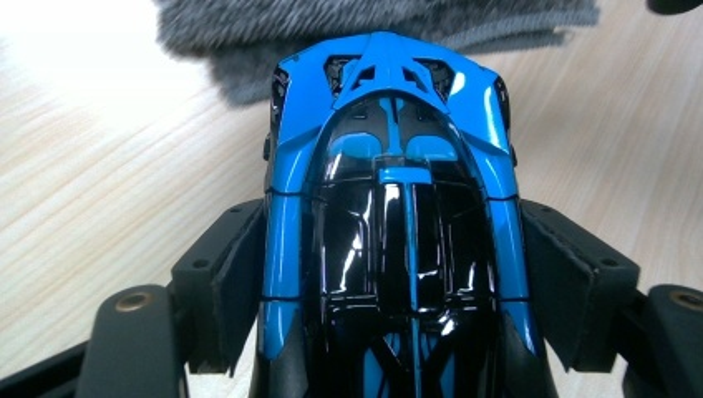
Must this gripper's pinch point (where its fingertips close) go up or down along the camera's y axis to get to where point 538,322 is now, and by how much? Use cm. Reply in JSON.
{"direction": "down", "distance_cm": 1.8}

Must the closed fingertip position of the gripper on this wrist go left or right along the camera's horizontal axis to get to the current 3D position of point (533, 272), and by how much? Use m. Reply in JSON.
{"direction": "right", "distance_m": 0.029}

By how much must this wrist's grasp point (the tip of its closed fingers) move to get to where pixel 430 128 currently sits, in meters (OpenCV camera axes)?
(0.009, -0.025, -0.027)

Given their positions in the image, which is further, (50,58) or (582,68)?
(582,68)

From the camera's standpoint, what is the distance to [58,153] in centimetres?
20.3

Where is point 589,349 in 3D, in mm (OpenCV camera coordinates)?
(42, 27, 64)

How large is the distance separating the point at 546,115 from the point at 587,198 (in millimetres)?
67

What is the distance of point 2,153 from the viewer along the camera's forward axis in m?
0.200

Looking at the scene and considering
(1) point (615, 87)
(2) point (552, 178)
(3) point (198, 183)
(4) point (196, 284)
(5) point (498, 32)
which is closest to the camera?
(4) point (196, 284)

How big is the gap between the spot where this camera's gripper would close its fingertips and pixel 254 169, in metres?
0.117

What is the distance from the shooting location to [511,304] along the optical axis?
0.244ft

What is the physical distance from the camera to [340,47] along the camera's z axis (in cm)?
9.9

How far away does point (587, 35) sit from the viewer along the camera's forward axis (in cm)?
29.9

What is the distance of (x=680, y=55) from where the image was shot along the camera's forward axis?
0.296 m

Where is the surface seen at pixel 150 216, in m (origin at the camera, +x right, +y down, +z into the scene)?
(-0.106, 0.009, 0.188)

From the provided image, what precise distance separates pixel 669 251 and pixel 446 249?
20.5cm

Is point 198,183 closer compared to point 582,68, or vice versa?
point 198,183

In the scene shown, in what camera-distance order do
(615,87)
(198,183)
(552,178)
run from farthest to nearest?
1. (615,87)
2. (552,178)
3. (198,183)

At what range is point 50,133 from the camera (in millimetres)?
209

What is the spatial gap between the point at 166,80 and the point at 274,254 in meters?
0.213

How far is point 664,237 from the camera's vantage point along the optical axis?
0.206m

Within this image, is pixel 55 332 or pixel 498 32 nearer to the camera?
pixel 498 32

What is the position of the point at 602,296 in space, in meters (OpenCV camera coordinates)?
(0.042, 0.016, 0.060)

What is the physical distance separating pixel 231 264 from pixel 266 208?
0.79 inches

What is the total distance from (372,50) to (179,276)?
0.075m

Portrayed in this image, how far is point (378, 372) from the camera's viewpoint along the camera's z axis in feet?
0.221

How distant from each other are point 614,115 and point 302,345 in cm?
28.4
